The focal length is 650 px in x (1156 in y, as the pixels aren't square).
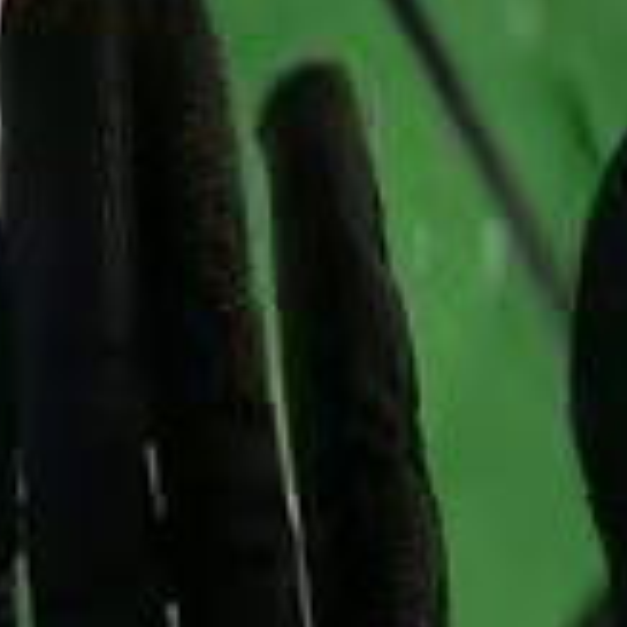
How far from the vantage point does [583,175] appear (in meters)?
1.49

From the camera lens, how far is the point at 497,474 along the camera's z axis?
1.44 metres

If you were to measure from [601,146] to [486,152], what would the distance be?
43.43 inches

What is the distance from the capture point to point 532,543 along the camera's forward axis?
1.47m

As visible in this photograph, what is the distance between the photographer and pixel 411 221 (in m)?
1.37

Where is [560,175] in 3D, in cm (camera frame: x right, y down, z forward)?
(49.9, -15.7, 147.8)

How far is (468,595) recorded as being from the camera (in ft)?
4.69

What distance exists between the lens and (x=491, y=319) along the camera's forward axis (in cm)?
141.9

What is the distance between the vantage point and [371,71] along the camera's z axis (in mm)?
1336

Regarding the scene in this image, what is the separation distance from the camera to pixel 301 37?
51.07 inches

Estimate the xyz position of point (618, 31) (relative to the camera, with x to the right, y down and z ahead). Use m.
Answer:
(0.592, -0.311, 1.452)

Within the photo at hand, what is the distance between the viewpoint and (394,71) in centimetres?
134.9

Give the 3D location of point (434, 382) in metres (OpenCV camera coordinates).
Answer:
(0.236, 0.082, 1.385)
